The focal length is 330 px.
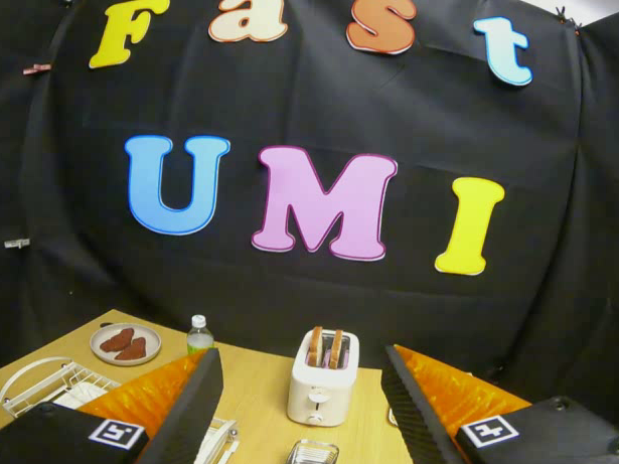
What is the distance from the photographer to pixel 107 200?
35.69 inches

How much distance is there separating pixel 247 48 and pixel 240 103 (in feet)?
0.661

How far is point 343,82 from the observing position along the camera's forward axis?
82.0 cm

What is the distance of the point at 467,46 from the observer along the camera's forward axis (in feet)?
2.521

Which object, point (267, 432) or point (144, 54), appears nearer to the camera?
point (267, 432)

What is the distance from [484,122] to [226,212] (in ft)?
2.633

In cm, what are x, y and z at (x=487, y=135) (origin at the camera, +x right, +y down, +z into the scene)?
(51.7, -31.7, 81.9)

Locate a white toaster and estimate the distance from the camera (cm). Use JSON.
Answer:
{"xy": [322, 380], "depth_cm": 55.5}

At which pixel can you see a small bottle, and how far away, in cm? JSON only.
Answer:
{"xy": [199, 335], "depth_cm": 65.6}

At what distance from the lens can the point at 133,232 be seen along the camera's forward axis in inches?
36.22

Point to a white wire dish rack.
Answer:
(43, 382)

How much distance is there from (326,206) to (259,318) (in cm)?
42.7

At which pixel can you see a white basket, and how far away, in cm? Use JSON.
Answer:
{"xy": [214, 451], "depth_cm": 43.8}

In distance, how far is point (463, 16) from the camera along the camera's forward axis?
0.746 m

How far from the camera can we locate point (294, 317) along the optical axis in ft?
3.084

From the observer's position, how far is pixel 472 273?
0.893 m

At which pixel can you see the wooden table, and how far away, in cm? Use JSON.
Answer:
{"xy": [260, 411], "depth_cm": 62.1}

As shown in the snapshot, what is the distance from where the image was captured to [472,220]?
865mm

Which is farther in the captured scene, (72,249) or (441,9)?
(72,249)

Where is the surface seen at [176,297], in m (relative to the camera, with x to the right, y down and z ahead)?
(-0.413, 0.236, 0.952)

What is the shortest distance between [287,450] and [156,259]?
71.8 centimetres
